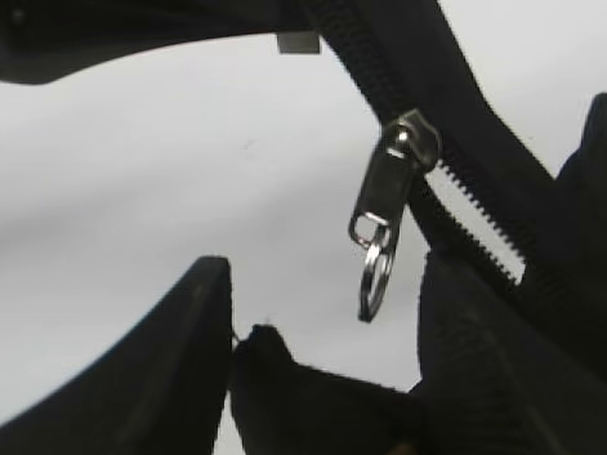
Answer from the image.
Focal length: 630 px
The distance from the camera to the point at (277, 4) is 0.119 m.
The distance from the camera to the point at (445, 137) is 0.112 m.
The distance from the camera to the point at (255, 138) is 0.369 m.
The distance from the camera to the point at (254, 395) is 0.120 m.
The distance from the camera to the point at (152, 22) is 0.125 m.
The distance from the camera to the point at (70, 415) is 0.074 m.
